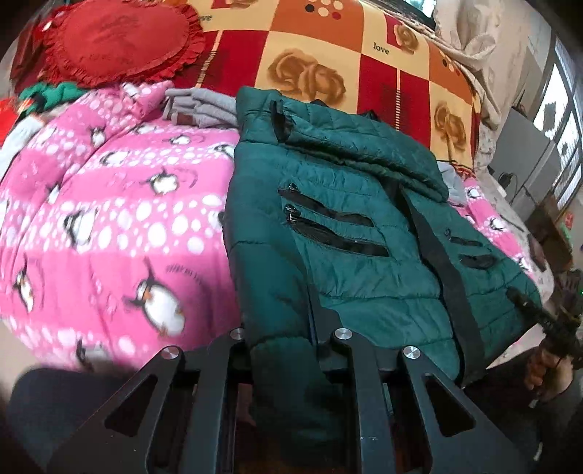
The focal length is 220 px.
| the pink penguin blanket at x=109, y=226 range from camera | 7 inches |
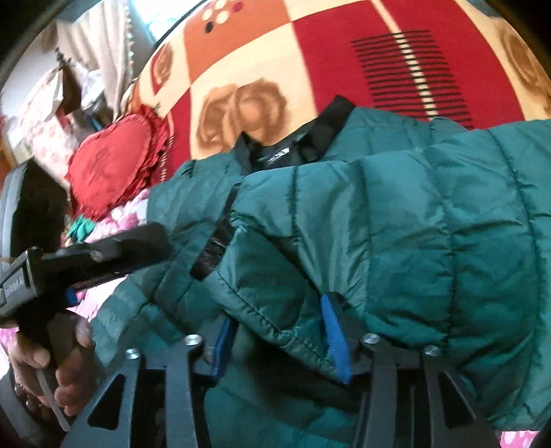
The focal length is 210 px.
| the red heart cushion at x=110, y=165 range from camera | 18 inches |
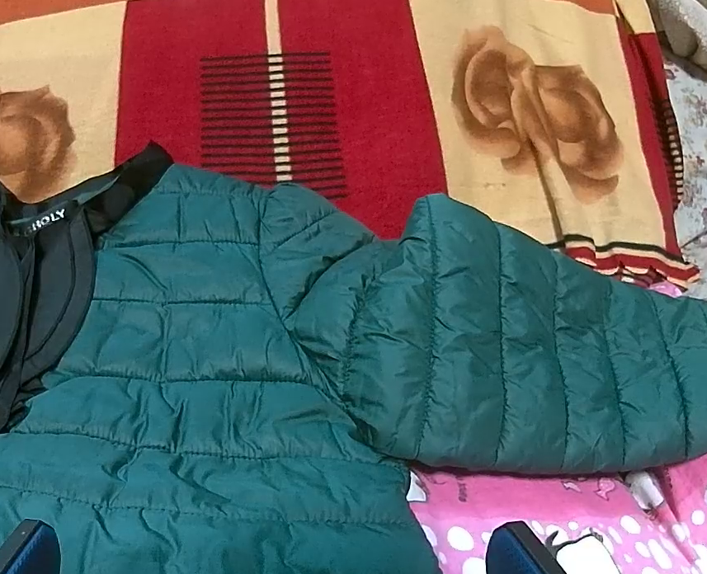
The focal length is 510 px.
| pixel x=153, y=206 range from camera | 13 inches |
